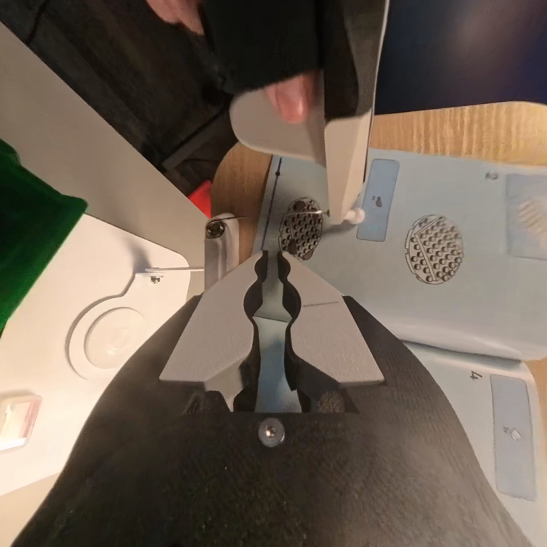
Input: In three-dimensional space, how far apart are the spot at pixel x=497, y=342 and the spot at pixel x=82, y=203? Use mm.
Output: The distance from the spot at pixel x=497, y=342 to the spot at pixel x=82, y=203 is 245 mm.
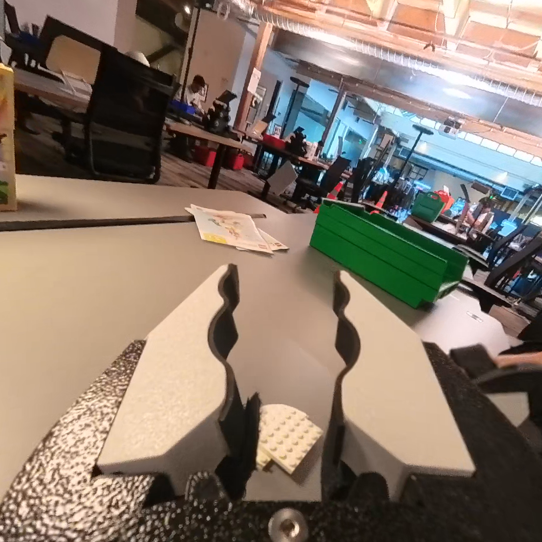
Input: In three-dimensional space, how far apart are the spot at pixel x=468, y=533 and the spot at pixel x=142, y=59? Use mm.
Output: The distance from the spot at pixel x=468, y=533 to the spot at pixel x=142, y=59 is 3488 mm.
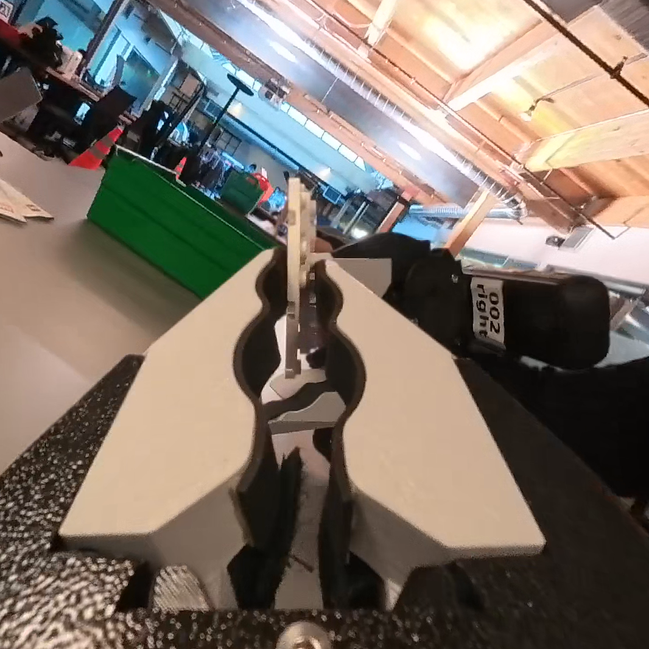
Input: In three-dimensional space, how far apart are the spot at pixel x=631, y=537 and the spot at pixel x=542, y=497? Use mm.
Output: The distance from the spot at pixel x=631, y=537 to the spot at pixel x=542, y=497 is 11 mm.
